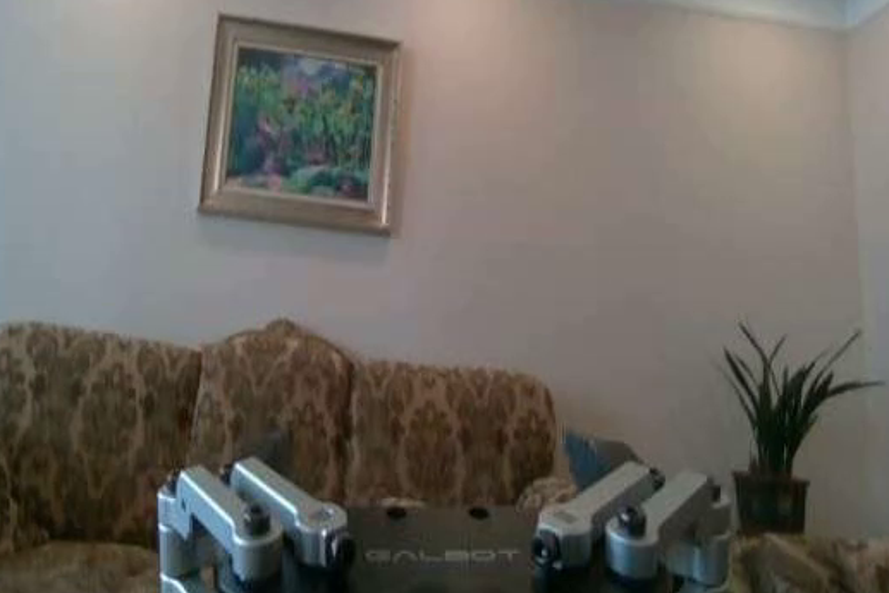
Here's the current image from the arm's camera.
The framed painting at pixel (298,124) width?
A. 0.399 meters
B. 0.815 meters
B
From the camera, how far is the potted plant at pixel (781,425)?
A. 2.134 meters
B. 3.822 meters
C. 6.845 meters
A
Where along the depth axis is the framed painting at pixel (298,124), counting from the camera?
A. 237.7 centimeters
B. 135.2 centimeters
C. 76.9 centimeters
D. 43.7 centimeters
A
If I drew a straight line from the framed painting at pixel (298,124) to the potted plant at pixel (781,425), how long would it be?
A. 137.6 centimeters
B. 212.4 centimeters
B
